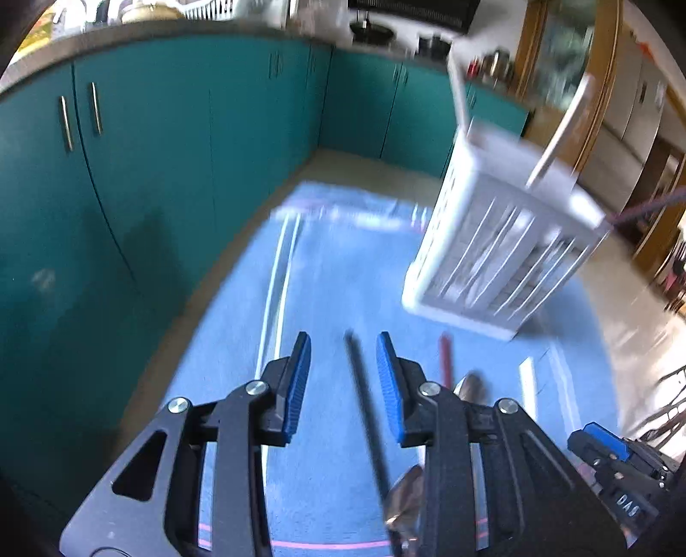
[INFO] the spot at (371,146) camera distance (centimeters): 159.1
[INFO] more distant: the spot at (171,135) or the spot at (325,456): spot at (171,135)
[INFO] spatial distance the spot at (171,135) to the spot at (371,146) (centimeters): 138.6
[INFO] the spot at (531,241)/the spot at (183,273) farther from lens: spot at (183,273)
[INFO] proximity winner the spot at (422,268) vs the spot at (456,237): spot at (456,237)
